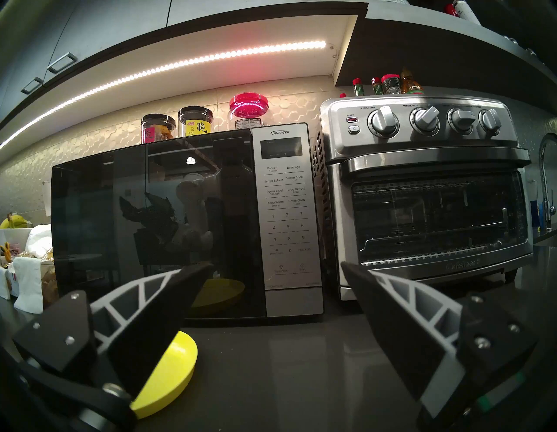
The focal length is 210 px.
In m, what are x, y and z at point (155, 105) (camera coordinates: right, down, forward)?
(-0.462, -0.406, 0.751)

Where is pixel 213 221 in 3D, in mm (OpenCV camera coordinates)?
(-94, 15, 316)

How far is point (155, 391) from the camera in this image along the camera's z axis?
0.168m

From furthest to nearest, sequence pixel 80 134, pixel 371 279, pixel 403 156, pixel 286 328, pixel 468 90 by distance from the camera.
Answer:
1. pixel 80 134
2. pixel 468 90
3. pixel 286 328
4. pixel 403 156
5. pixel 371 279

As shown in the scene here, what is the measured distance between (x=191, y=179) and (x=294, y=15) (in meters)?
0.438

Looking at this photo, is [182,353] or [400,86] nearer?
[182,353]

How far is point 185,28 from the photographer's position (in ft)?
1.351

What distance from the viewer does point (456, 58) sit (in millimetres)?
506

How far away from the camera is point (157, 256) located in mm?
319

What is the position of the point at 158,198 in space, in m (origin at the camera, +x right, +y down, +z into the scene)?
(-0.183, -0.020, 0.319)

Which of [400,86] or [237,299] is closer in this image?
[237,299]

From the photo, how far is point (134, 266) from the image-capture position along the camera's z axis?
0.321 metres

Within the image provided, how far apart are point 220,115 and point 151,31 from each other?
0.356 metres

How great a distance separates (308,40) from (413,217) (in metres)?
0.540

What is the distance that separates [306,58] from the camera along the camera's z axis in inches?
24.13

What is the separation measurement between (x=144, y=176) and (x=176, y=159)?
0.200 ft

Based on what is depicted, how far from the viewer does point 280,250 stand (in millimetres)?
309

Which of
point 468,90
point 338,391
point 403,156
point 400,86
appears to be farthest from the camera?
point 468,90

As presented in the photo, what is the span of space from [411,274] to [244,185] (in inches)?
11.06

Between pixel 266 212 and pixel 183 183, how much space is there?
5.34 inches

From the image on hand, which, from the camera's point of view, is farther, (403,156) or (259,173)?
(259,173)

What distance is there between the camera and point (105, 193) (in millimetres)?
325

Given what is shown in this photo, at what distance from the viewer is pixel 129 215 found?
321mm
